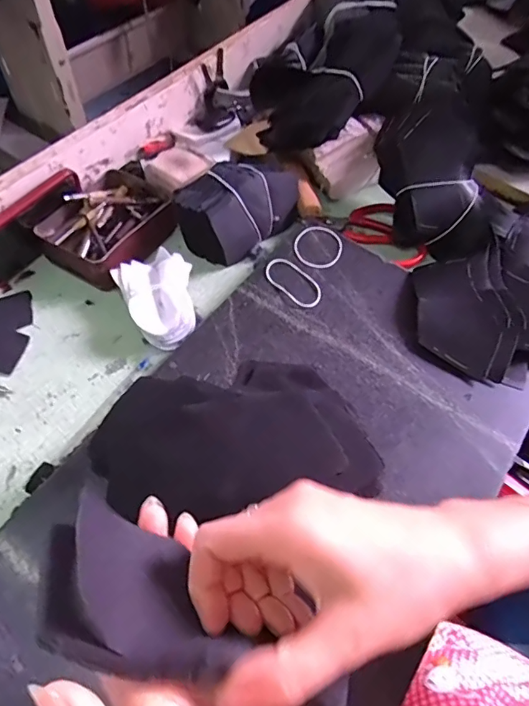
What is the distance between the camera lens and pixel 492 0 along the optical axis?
991 millimetres

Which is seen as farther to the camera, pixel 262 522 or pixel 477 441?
pixel 477 441

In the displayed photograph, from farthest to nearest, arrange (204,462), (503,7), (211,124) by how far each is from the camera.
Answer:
(503,7)
(211,124)
(204,462)

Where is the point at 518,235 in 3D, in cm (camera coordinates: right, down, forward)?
(27.7, -12.9, 52.9)

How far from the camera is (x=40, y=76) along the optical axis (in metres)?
1.54

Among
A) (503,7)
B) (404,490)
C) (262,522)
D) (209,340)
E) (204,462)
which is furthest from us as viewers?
(503,7)

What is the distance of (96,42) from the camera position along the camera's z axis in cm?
199.4

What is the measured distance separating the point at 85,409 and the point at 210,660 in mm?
296

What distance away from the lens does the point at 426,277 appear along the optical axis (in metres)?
0.50

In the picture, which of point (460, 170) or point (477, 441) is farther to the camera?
point (460, 170)

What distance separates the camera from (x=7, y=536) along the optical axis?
14.05 inches

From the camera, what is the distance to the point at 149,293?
0.49 metres

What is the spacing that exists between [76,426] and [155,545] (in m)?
0.22

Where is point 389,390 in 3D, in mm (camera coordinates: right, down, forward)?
(114, 34, 441)

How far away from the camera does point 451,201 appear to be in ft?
1.74

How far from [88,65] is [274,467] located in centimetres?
220.5

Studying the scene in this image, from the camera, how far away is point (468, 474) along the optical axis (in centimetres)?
40.3

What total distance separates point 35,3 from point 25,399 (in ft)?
4.62

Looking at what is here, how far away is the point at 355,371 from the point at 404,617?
26.5 centimetres

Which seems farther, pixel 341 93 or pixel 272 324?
pixel 341 93

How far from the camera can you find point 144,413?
1.126 ft

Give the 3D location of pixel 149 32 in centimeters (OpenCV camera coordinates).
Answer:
(-48.9, -135.6, 205.4)

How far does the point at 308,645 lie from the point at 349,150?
1.750ft
